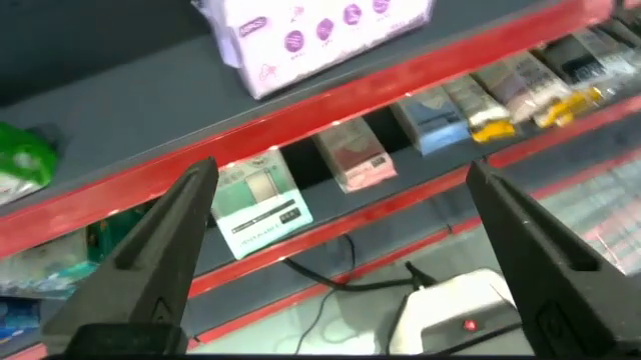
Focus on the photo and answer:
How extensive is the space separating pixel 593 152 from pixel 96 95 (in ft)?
4.860

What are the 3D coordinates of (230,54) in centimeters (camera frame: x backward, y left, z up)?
(-28.1, 7.7, 11.5)

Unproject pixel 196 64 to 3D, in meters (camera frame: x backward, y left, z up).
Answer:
(-0.357, 0.136, 0.135)

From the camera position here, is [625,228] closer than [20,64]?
No

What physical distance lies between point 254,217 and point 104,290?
570 mm

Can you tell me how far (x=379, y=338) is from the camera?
1094 mm

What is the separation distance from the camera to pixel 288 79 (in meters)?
0.316

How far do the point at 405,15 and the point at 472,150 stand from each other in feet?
1.612

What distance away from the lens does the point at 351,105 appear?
348 millimetres

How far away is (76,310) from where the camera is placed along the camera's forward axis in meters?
0.070

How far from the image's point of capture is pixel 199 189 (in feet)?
0.375

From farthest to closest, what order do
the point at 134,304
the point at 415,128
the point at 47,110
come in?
the point at 415,128
the point at 47,110
the point at 134,304

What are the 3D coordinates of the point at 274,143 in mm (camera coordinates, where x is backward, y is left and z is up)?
(-345, 48, 46)

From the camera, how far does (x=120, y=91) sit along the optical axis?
35.0 cm

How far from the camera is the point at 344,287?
103.9 cm

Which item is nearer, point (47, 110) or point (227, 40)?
point (227, 40)

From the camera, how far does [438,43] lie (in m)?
0.330

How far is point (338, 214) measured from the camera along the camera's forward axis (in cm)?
68.9

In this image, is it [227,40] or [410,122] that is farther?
[410,122]

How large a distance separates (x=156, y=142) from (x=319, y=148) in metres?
0.453

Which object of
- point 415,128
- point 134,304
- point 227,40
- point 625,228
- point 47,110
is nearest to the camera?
point 134,304

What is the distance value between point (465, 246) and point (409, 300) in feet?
1.027

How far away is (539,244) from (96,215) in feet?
1.218
